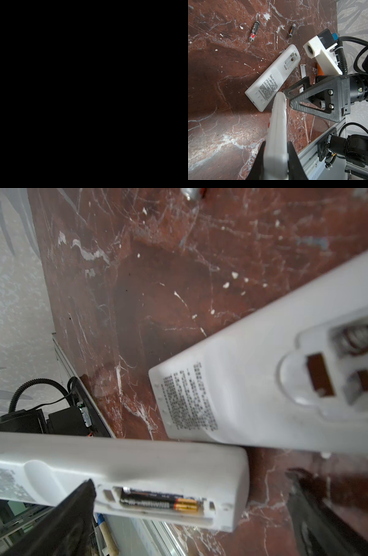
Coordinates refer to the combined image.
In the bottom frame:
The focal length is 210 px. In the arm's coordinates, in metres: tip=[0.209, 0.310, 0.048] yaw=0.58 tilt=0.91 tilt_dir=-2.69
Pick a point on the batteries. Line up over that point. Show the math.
Batteries: at (161, 503)
Where the gripper would land: (190, 488)
Gap right in the picture ≈ -0.013 m
Gap up in the picture ≈ -0.014 m
Picture right, in the arm's axes = (cos(yaw), sin(yaw)) = (cos(0.58), sin(0.58)) = (0.836, 0.548)
Picture up, in the arm's axes = (-sin(yaw), cos(yaw)) = (-0.548, 0.836)
Move = gap right × picture right + gap up × picture up = -0.013 × (0.836, 0.548) + (-0.014) × (-0.548, 0.836) = (-0.003, -0.019) m
New position = tip + move = (0.209, 0.310) + (-0.003, -0.019) = (0.206, 0.291) m
Length of the move = √((-0.003)² + (-0.019)²) = 0.019 m
Lined up before moving (within 0.02 m)? 0.019 < 0.02, so yes
